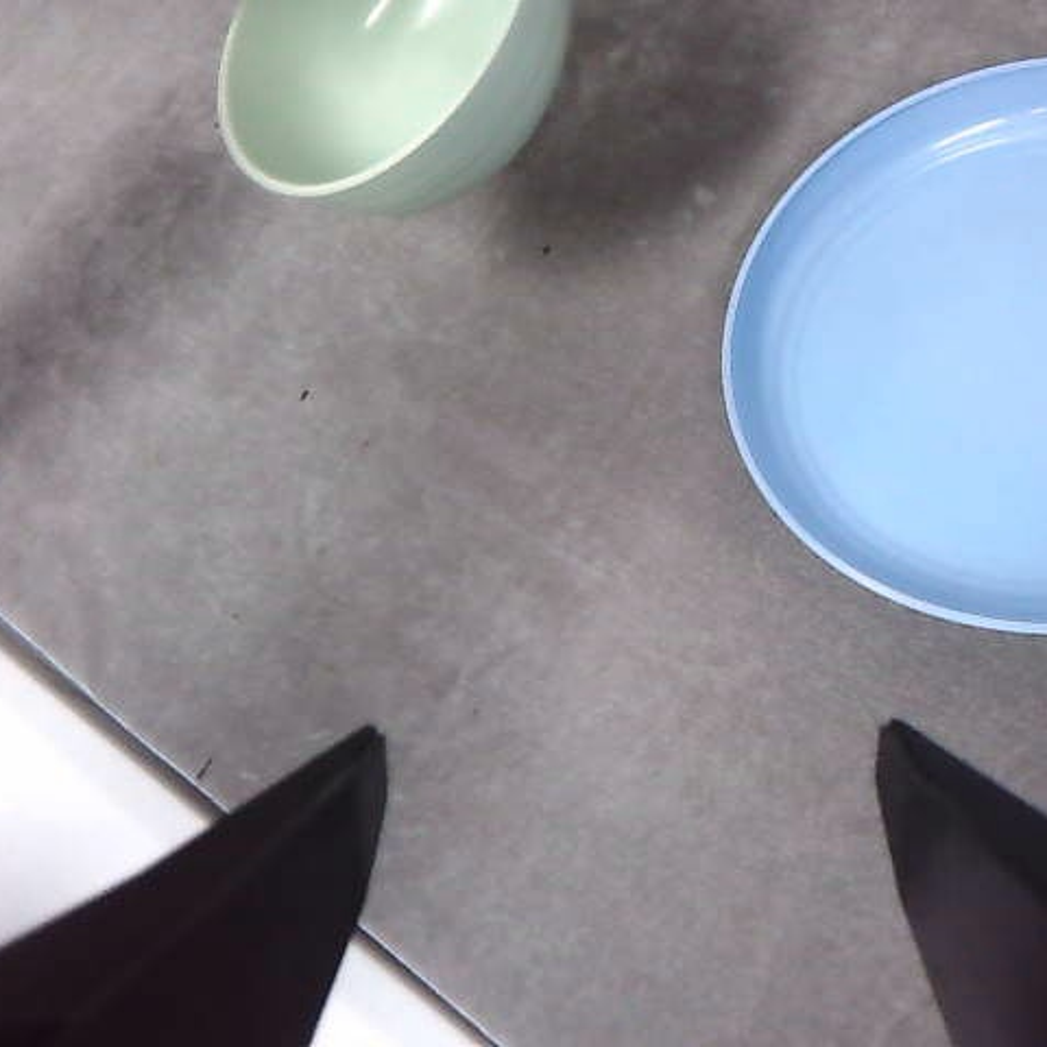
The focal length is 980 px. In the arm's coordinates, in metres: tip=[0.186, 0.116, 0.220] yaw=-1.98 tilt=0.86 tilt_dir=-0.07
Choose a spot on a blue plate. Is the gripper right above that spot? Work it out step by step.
Blue plate: at (1028, 339)
Spot straight below the gripper: (865, 879)
Gap right in the picture ≈ 0.069 m
Gap up in the picture ≈ 0.167 m
Picture right, in the arm's axes = (cos(yaw), sin(yaw)) = (cos(-1.98), sin(-1.98)) = (-0.398, -0.917)
Picture up, in the arm's axes = (-sin(yaw), cos(yaw)) = (0.917, -0.398)
Move = gap right × picture right + gap up × picture up = 0.069 × (-0.398, -0.917) + 0.167 × (0.917, -0.398) = (0.126, -0.130) m
Target = tip + move = (0.186, 0.116) + (0.126, -0.130) = (0.312, -0.014) m
Length of the move = √(0.126² + (-0.130)²) = 0.181 m
Lined up (within 0.02 m)? 0.181 ≥ 0.02, so no
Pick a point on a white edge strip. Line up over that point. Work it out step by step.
White edge strip: at (46, 808)
Spot straight below the gripper: (865, 879)
Gap right in the picture ≈ -0.317 m
Gap up in the picture ≈ 0.032 m
Picture right, in the arm's axes = (cos(yaw), sin(yaw)) = (cos(-1.98), sin(-1.98)) = (-0.398, -0.917)
Picture up, in the arm's axes = (-sin(yaw), cos(yaw)) = (0.917, -0.398)
Move = gap right × picture right + gap up × picture up = -0.317 × (-0.398, -0.917) + 0.032 × (0.917, -0.398) = (0.156, 0.278) m
Target = tip + move = (0.186, 0.116) + (0.156, 0.278) = (0.342, 0.394) m
Length of the move = √(0.156² + 0.278²) = 0.319 m
Lined up to begin with (within 0.02 m)? 0.319 ≥ 0.02, so no
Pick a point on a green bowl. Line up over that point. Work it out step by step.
Green bowl: at (384, 88)
Spot straight below the gripper: (865, 879)
Gap right in the picture ≈ -0.154 m
Gap up in the picture ≈ 0.298 m
Picture right, in the arm's axes = (cos(yaw), sin(yaw)) = (cos(-1.98), sin(-1.98)) = (-0.398, -0.917)
Picture up, in the arm's axes = (-sin(yaw), cos(yaw)) = (0.917, -0.398)
Move = gap right × picture right + gap up × picture up = -0.154 × (-0.398, -0.917) + 0.298 × (0.917, -0.398) = (0.335, 0.023) m
Target = tip + move = (0.186, 0.116) + (0.335, 0.023) = (0.521, 0.139) m
Length of the move = √(0.335² + 0.023²) = 0.336 m
Lined up to begin with (within 0.02 m)? 0.336 ≥ 0.02, so no
